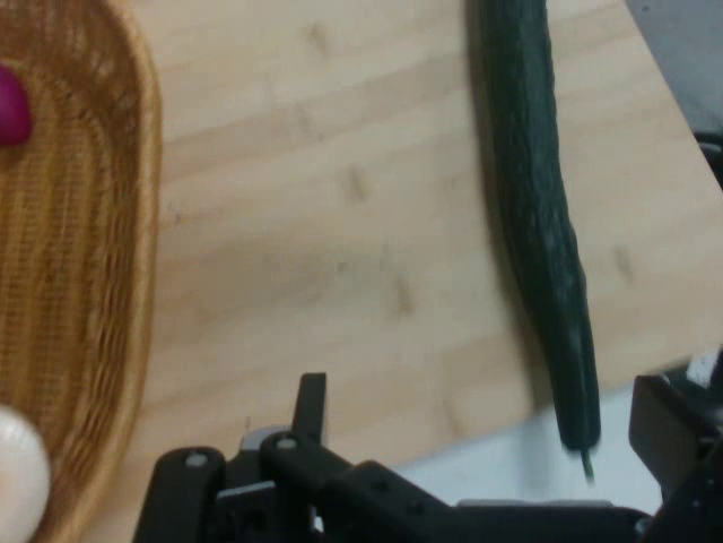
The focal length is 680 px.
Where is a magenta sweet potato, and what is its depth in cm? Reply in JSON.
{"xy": [12, 109], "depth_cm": 37.7}
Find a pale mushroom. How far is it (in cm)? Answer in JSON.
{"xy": [22, 471], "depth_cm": 30.0}
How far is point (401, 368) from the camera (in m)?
0.37
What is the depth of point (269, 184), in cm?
39.9
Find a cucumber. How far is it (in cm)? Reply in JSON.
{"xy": [543, 216], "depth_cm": 36.2}
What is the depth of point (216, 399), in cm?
36.6
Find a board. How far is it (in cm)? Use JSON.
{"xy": [339, 225], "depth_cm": 39.2}
